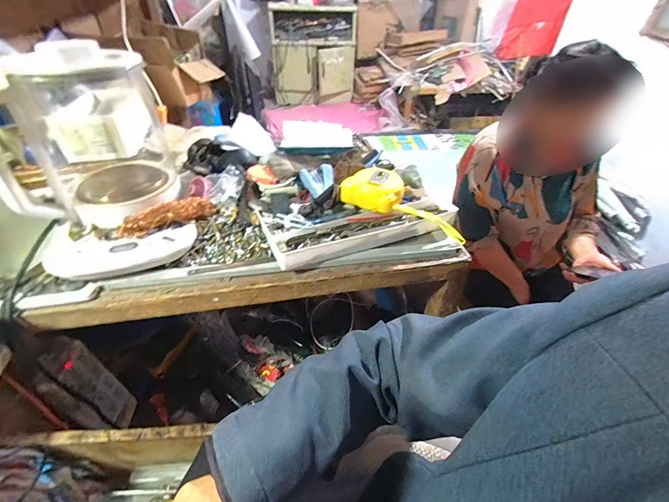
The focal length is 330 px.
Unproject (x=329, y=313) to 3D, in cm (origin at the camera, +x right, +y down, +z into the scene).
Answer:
(-1.1, 14.3, 75.7)

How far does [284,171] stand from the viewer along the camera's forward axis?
1.633 ft

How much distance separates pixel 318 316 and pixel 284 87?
89.05 inches

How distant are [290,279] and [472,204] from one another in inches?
30.90

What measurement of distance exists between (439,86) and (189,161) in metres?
1.83

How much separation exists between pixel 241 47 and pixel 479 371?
2296 mm

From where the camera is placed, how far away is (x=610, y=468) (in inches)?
6.47

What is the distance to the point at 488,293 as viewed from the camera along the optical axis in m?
1.13

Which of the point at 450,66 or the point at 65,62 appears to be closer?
the point at 65,62

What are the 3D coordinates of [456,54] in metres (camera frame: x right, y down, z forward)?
(0.748, -1.198, 2.019)

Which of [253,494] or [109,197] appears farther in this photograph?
[109,197]

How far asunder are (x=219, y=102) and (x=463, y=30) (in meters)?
1.72

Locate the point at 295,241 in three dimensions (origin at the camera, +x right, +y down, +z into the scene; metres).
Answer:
(-0.052, -0.012, 0.435)

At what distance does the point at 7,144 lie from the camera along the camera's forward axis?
0.40 meters

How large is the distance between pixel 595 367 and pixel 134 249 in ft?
1.49

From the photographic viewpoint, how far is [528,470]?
183mm

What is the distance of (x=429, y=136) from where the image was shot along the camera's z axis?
2.00 meters

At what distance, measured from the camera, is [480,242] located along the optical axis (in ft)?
3.49

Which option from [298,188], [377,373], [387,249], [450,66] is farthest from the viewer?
[450,66]

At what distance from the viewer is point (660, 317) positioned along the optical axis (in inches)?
6.64

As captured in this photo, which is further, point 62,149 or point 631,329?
point 62,149

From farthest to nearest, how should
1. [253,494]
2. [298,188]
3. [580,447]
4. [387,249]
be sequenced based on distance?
[298,188] → [387,249] → [253,494] → [580,447]

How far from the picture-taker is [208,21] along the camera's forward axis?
185.5 cm
